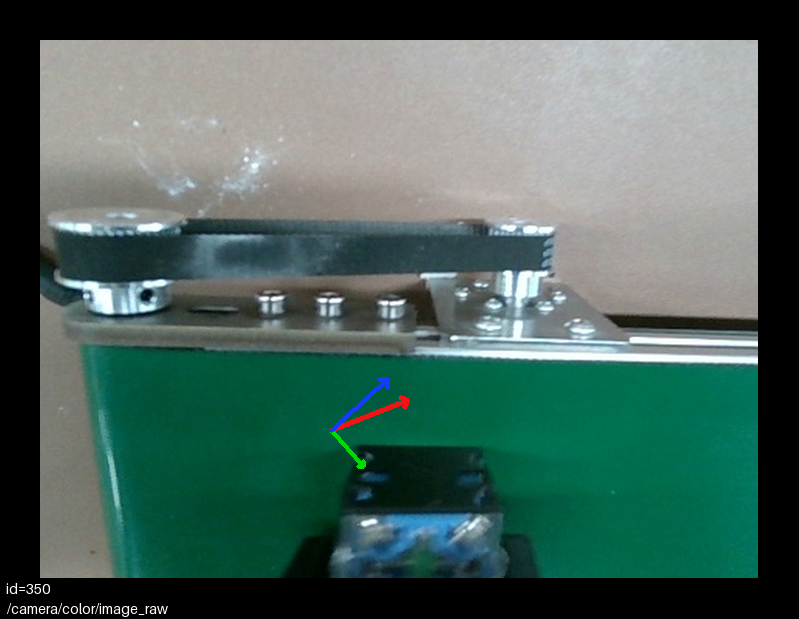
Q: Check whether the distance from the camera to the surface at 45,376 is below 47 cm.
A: yes
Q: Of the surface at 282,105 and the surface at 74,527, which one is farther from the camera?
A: the surface at 74,527
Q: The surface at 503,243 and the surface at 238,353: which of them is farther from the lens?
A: the surface at 503,243
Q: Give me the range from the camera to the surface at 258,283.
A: 17.3 cm
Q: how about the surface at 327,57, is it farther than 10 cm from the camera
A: yes
